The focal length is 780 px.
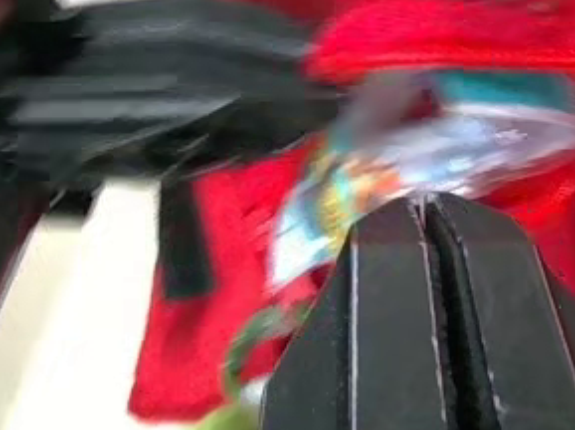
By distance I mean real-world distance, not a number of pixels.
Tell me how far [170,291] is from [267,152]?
4.6 cm

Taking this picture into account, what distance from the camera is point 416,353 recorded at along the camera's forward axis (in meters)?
0.064

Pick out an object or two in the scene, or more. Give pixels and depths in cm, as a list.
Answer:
- small printed sachet (466,134): 11.3 cm

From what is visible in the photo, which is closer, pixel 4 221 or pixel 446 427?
pixel 446 427

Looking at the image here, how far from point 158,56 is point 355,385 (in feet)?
0.299

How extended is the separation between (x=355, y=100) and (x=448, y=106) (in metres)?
0.018

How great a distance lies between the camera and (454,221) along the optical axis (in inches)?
3.12

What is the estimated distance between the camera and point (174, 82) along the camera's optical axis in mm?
133

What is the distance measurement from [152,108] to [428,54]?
48 millimetres

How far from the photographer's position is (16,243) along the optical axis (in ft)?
0.503

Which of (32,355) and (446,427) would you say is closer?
(446,427)

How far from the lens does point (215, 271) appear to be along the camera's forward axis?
6.77 inches

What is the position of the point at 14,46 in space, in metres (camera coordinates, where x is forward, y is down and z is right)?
(0.150, -0.032, -0.051)

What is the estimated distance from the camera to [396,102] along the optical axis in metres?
0.118

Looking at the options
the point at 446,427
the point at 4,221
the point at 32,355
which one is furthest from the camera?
the point at 32,355

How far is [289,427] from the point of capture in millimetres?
62

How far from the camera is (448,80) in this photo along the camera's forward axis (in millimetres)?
113

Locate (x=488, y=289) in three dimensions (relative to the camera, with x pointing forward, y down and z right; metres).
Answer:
(0.070, 0.007, 0.018)
